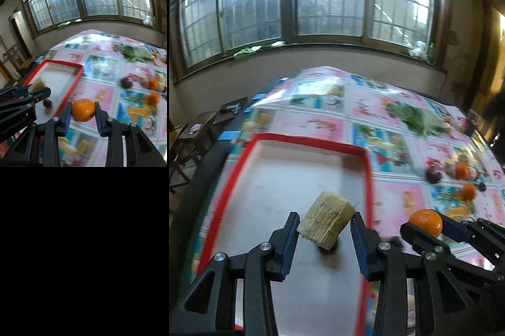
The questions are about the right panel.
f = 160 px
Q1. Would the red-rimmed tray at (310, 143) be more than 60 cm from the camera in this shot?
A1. no

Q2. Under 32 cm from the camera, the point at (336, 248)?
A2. yes

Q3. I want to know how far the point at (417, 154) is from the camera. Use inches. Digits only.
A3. 12.2

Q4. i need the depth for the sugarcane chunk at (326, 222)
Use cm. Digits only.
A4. 10.8

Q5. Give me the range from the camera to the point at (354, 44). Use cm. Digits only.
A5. 93.8

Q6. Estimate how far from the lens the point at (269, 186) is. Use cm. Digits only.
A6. 22.1

